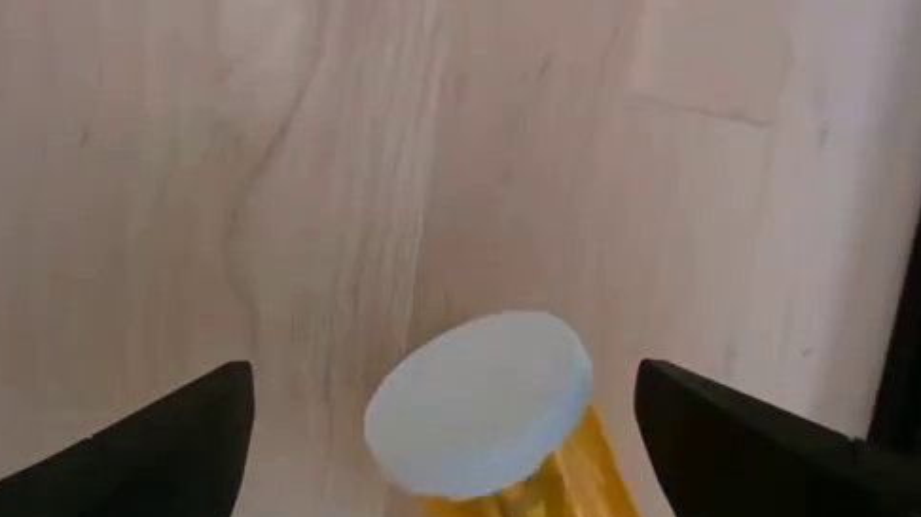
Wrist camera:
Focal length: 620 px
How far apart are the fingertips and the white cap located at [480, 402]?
8 mm
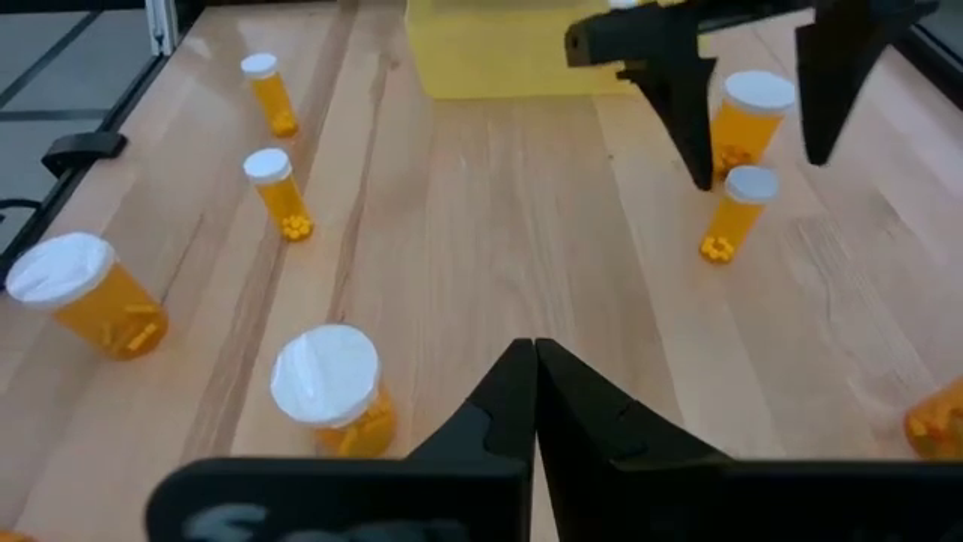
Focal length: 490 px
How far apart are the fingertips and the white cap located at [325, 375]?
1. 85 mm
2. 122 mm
2. 122 mm
